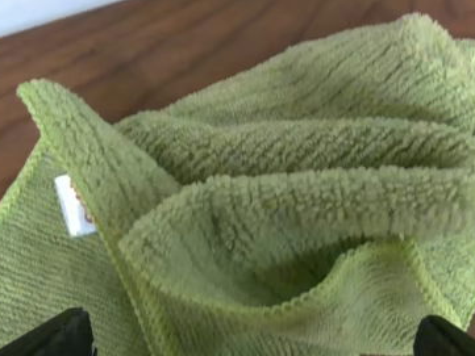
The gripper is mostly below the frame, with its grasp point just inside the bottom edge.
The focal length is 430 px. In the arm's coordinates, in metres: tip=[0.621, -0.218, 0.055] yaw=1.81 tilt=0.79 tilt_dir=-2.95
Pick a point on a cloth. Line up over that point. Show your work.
Cloth: pixel (303, 200)
Spot straight below the gripper: (246, 348)
Offset right in the image ≈ 0.014 m
Offset up in the image ≈ 0.038 m
Image right, in the arm's axes = (cos(yaw), sin(yaw)) = (cos(1.81), sin(1.81)) = (-0.237, 0.972)
Image up, in the arm's axes = (-sin(yaw), cos(yaw)) = (-0.972, -0.237)
Move = offset right · image right + offset up · image up = 0.014 · (-0.237, 0.972) + 0.038 · (-0.972, -0.237) = (-0.040, 0.005) m
New position = tip + move = (0.621, -0.218) + (-0.040, 0.005) = (0.581, -0.213) m
Length of the move = √((-0.040)² + 0.005²) = 0.040 m
Lined up to begin with (within 0.02 m)? 0.040 ≥ 0.02, so no
